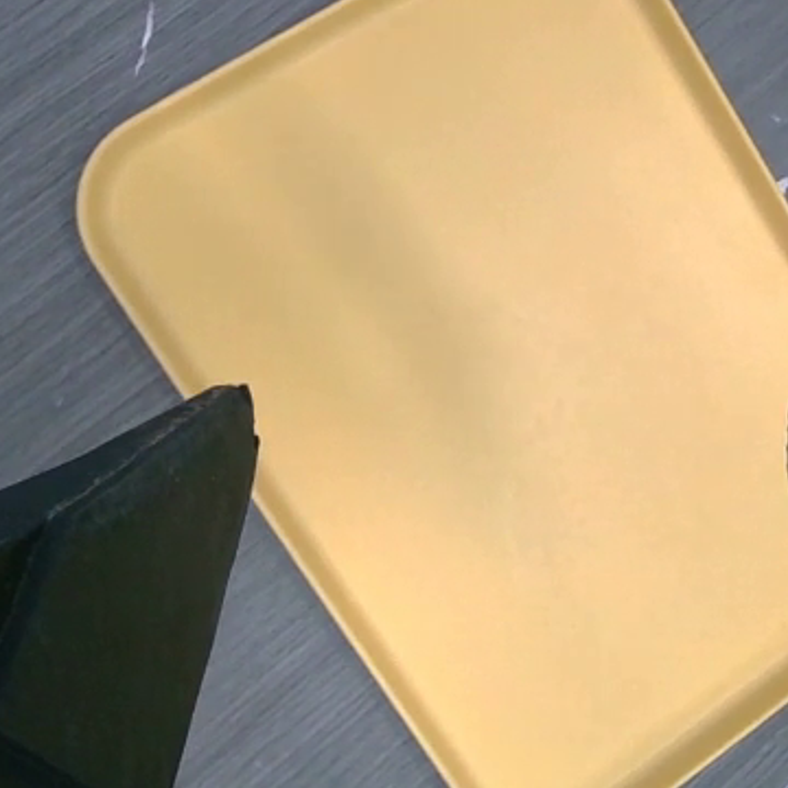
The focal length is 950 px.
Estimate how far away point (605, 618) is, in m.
0.36
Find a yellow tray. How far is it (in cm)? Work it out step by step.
Pixel: (441, 228)
Opposite edges: (313, 19), (750, 729)
Size in pixels = sqrt((750 - 313)^2 + (729 - 19)^2) = 834 px
Physical size ≈ 31.1 cm
Distance from the camera = focal length * physical size / size in pixels = 950 * 31.1 / 834 = 35.4 cm
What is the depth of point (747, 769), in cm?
37.2
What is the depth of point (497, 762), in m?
0.35
